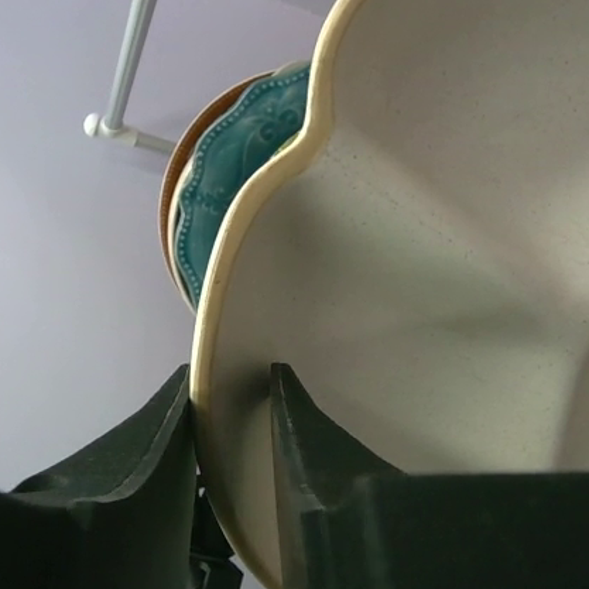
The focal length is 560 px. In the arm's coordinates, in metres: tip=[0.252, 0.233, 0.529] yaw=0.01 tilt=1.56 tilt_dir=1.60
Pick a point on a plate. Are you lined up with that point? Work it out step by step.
Plate: at (250, 132)
Where the gripper would land if lowered vertically: (462, 425)
Error right in the image ≈ -0.061 m
Error up in the image ≈ 0.214 m
Image right, in the arm's axes = (cos(yaw), sin(yaw)) = (cos(0.01), sin(0.01)) = (1.000, 0.010)
Image up, in the arm's axes = (-sin(yaw), cos(yaw)) = (-0.010, 1.000)
Move = error right · image right + error up · image up = -0.061 · (1.000, 0.010) + 0.214 · (-0.010, 1.000) = (-0.063, 0.213) m
Goal = tip + move = (0.252, 0.233) + (-0.063, 0.213) = (0.189, 0.446) m
Length of the move = √((-0.063)² + 0.213²) = 0.222 m
Lined up (within 0.02 m)? 0.222 ≥ 0.02, so no
